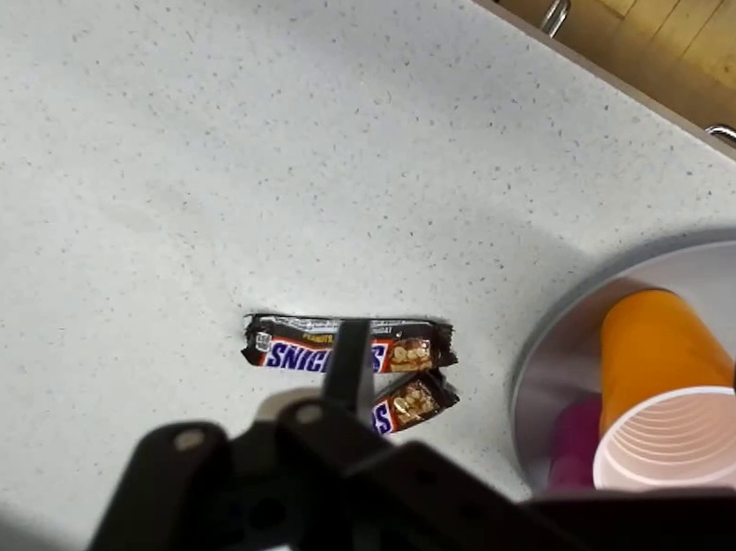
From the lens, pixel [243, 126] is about 39 cm away.
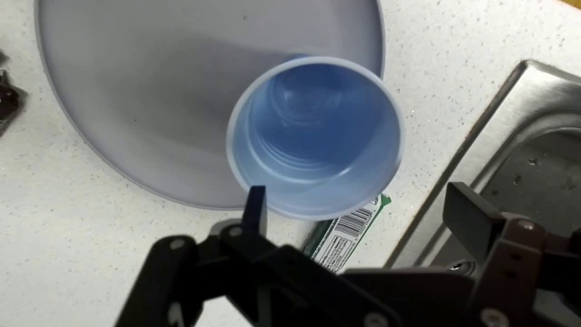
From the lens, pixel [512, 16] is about 25 cm away.
